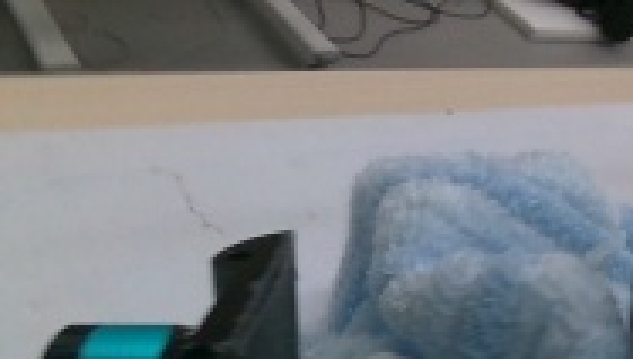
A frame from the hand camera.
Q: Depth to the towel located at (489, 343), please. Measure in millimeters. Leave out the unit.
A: 90
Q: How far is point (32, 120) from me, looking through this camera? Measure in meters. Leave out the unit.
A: 0.292
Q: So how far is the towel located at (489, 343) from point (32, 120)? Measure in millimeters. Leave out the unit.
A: 243
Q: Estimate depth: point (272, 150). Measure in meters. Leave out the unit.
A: 0.305
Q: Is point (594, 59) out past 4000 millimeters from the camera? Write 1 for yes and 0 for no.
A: 0
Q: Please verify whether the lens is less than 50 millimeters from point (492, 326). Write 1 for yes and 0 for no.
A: 0
